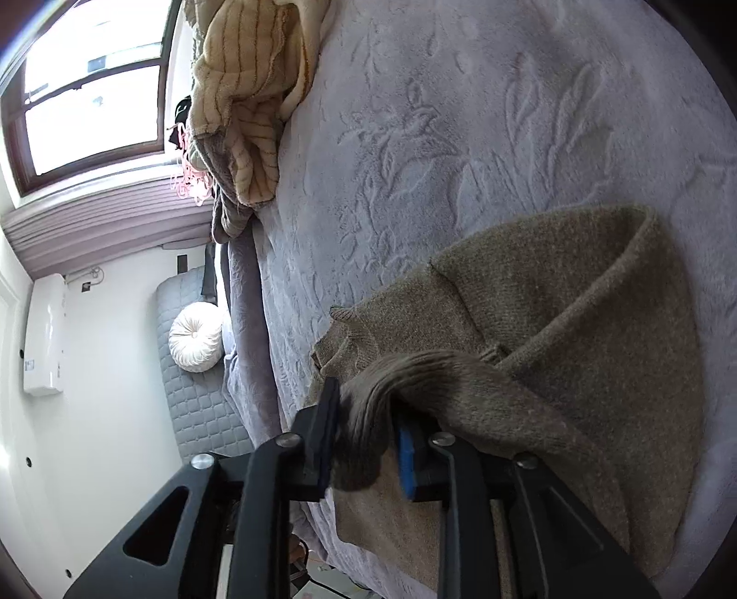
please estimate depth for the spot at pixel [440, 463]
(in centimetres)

Somewhere near 7.3 cm.

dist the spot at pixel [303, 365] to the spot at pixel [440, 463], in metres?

~0.337 m

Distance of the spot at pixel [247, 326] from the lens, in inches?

Maybe 24.0 in.

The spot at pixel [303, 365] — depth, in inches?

That's 15.4 in.

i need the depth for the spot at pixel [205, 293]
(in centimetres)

Somewhere near 144.0 cm.

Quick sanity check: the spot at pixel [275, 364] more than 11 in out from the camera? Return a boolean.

true

